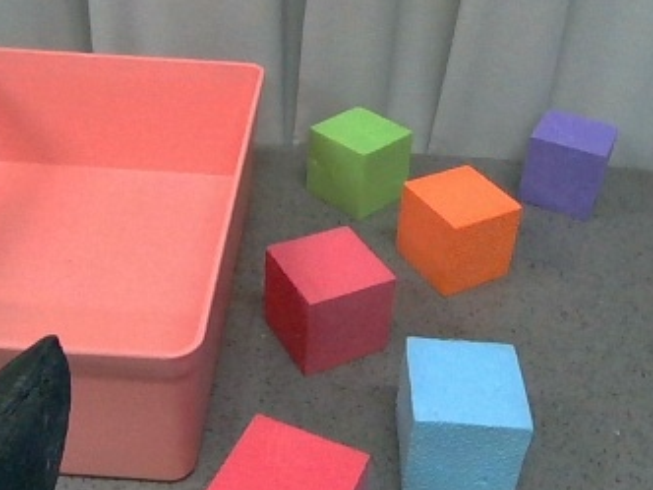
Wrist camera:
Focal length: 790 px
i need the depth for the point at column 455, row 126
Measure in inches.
28.2 in.
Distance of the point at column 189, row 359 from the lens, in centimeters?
35.1 cm.
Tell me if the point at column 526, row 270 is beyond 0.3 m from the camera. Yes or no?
Yes.
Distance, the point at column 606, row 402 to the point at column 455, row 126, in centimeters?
31.2 cm.
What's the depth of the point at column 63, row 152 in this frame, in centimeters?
66.4 cm.
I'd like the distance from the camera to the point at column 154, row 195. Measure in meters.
0.642 m.
